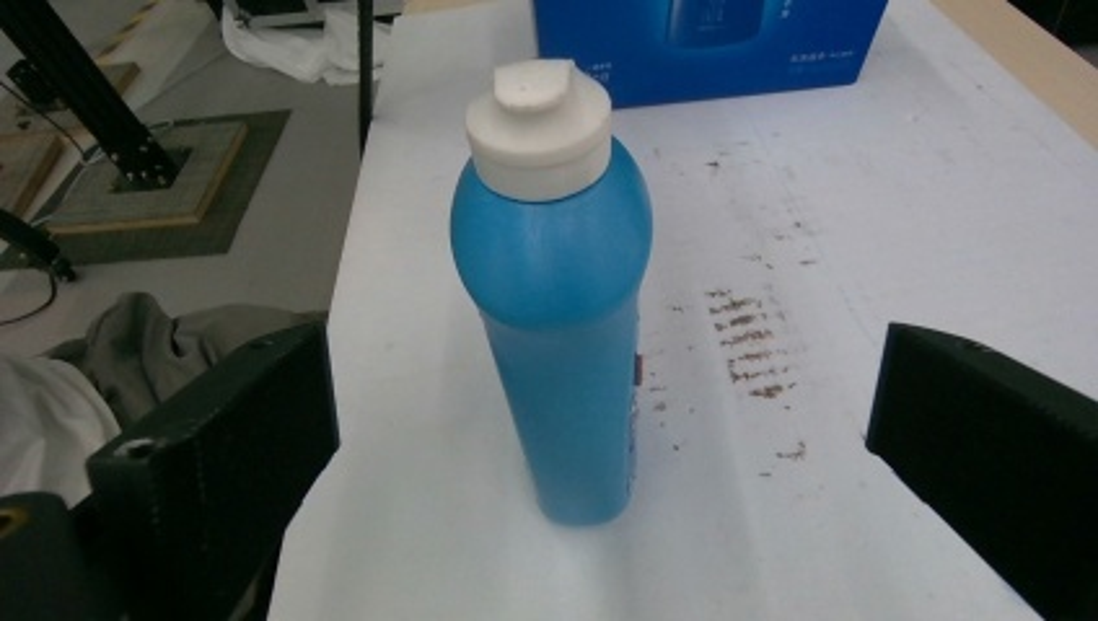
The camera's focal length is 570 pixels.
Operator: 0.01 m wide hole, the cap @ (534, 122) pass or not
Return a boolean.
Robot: false
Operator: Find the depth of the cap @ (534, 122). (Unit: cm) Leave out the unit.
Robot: 11.1
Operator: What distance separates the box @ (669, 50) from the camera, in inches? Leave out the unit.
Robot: 16.0
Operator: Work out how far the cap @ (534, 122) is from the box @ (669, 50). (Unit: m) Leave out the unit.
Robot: 0.343
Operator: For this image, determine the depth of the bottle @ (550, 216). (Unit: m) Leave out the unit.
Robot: 0.125
